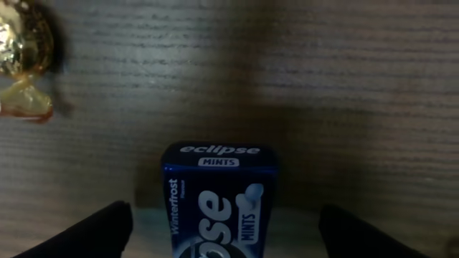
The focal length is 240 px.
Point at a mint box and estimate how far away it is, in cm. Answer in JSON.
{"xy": [219, 193], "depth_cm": 7.4}
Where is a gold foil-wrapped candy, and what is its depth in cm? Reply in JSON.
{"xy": [21, 43], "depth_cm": 7.2}
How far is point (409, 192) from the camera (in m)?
0.097
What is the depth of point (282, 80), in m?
0.086
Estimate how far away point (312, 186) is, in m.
0.097
